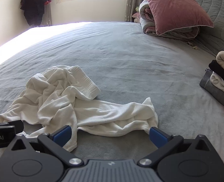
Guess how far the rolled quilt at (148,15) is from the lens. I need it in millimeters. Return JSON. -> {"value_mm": 759}
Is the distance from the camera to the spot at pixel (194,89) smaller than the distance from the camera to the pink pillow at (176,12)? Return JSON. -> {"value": true}
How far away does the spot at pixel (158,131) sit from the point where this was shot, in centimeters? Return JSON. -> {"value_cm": 10.3}
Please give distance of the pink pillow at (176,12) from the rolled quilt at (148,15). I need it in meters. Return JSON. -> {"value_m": 0.273}
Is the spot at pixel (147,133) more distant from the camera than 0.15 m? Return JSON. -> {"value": true}
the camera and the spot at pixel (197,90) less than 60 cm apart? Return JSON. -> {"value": true}
